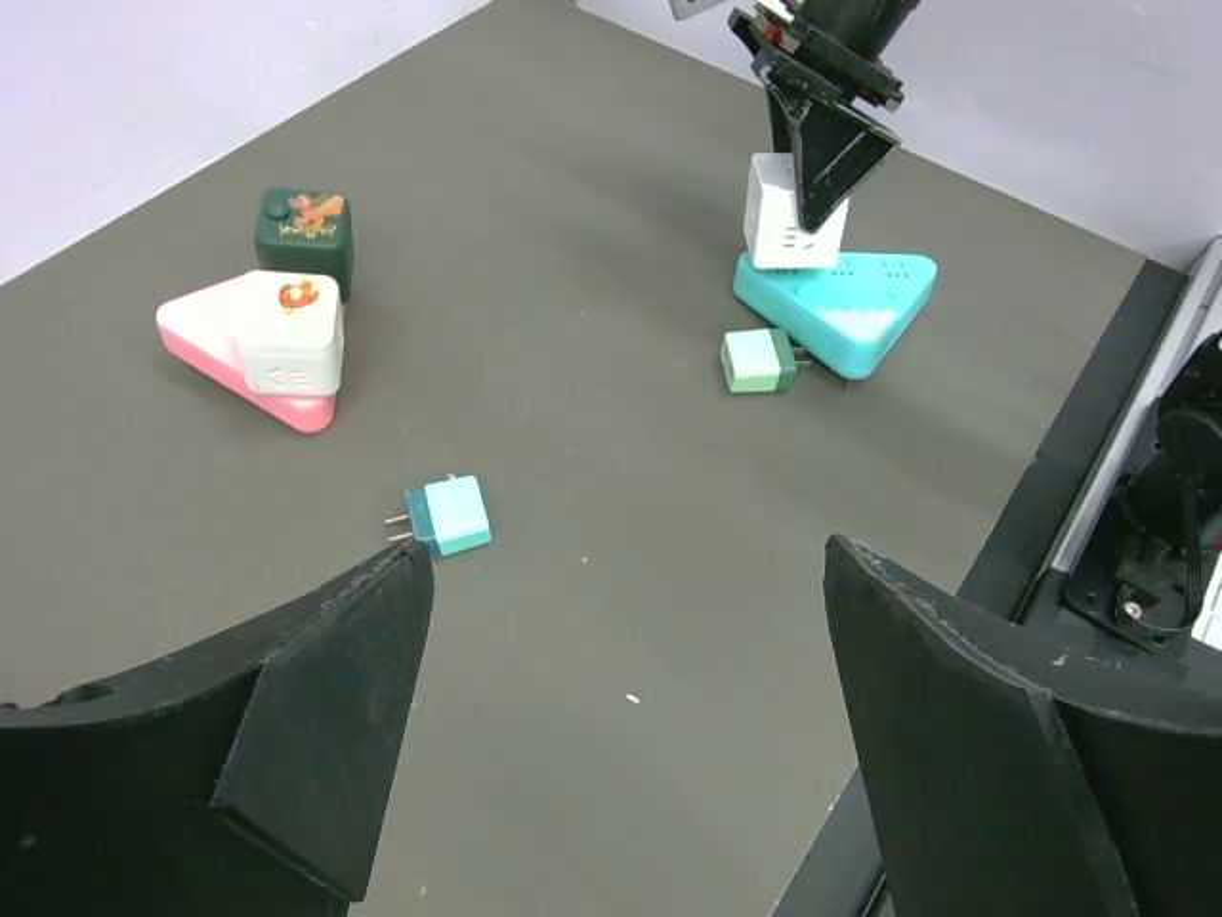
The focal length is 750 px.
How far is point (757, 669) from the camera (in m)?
0.431
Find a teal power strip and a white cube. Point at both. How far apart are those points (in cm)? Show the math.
Teal power strip: at (846, 314), depth ~ 51.6 cm
White cube: at (291, 319), depth ~ 44.7 cm
Offset in the image plane ~ 35.6 cm
Depth offset = 51.6 - 44.7 = 6.9 cm
Straight-line distance = sqrt(offset in the image plane**2 + depth offset**2) = sqrt(35.6**2 + 6.9**2) = 36.3 cm
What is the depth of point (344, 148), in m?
0.678
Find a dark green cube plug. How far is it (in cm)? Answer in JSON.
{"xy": [302, 234], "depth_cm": 48.9}
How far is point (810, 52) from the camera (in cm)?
42.1
